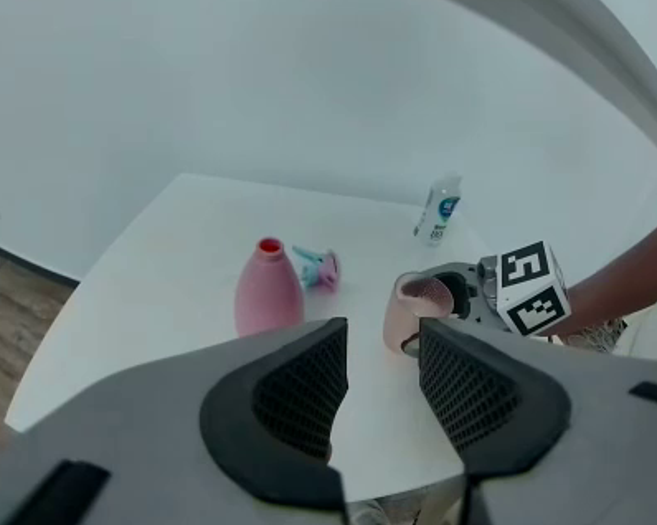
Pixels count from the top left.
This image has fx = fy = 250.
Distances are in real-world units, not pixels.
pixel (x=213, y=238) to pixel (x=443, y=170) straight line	0.63 meters.
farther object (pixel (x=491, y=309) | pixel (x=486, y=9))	Pixel (x=486, y=9).
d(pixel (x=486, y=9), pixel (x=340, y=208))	0.66 meters.
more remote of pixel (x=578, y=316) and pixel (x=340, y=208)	Pixel (x=340, y=208).
